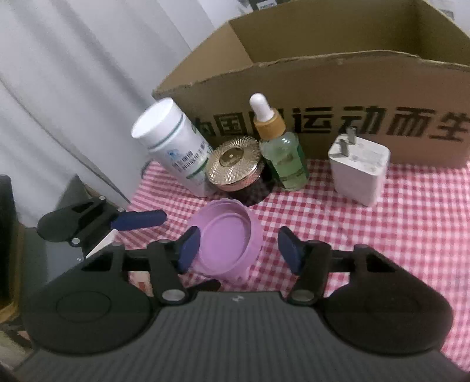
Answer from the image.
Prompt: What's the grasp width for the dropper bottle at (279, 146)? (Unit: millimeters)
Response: 30

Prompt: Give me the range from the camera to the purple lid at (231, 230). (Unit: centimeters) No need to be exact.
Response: 16

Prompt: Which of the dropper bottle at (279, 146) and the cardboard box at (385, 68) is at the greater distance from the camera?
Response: dropper bottle

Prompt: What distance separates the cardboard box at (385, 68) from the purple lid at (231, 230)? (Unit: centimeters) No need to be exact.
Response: 15

